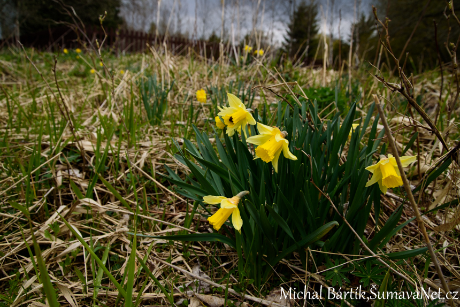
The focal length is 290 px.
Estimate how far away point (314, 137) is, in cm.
43.9
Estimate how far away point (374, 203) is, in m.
0.41
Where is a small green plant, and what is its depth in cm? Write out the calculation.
Location: (154, 99)
Opposite edges: (153, 76), (156, 124)
Size in pixels = √((156 − 153)² + (124 − 76)²) = 48 px
Real size ≈ 15.7 cm
Distance from the camera = focal length × real size ÷ size in pixels = 290 × 15.7 ÷ 48 = 94.9 cm
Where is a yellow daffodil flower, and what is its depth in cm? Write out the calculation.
Location: (270, 145)
Opposite edges: (257, 123), (293, 160)
Size in pixels = √((293 − 257)² + (160 − 123)²) = 52 px
Real size ≈ 6.3 cm
Distance from the camera = focal length × real size ÷ size in pixels = 290 × 6.3 ÷ 52 = 35.1 cm
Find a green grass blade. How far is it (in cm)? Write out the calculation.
Location: (95, 257)
Opposite edges: (58, 212), (125, 297)
Size in pixels = √((125 − 58)² + (297 − 212)²) = 108 px
Real size ≈ 12.4 cm
Distance from the camera = focal length × real size ÷ size in pixels = 290 × 12.4 ÷ 108 = 33.3 cm
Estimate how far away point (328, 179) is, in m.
0.43
